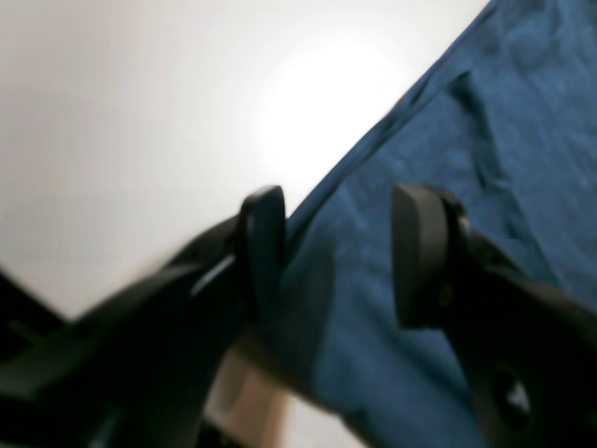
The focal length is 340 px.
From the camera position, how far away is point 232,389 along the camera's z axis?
0.447ft

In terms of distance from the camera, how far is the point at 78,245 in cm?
13.0

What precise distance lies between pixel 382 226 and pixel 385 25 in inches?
4.33

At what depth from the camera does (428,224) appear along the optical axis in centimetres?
8.1

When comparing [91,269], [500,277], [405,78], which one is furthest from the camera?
[405,78]

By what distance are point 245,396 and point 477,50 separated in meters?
0.231

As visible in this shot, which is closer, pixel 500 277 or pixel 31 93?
pixel 500 277

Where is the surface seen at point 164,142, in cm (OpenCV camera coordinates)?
(-5.2, -3.2, 14.1)

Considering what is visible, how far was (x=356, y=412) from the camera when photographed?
0.486 ft

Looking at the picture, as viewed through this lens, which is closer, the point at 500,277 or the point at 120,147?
the point at 500,277

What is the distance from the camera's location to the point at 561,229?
21.0cm

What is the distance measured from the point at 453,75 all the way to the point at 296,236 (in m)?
0.138

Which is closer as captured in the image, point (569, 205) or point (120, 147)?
point (120, 147)

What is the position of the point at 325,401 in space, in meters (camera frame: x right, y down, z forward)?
(0.012, 0.077, 0.146)

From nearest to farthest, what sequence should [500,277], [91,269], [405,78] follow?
[500,277] < [91,269] < [405,78]

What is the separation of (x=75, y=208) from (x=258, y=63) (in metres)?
0.094

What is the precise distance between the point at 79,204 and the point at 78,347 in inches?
3.59

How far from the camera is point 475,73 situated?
19.7 centimetres

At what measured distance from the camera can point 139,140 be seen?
0.456 ft

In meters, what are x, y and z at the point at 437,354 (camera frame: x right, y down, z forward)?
(0.070, 0.066, 0.162)

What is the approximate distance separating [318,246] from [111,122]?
3.70 inches

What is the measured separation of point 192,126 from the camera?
0.145m

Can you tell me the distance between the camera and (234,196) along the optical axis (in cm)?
14.7
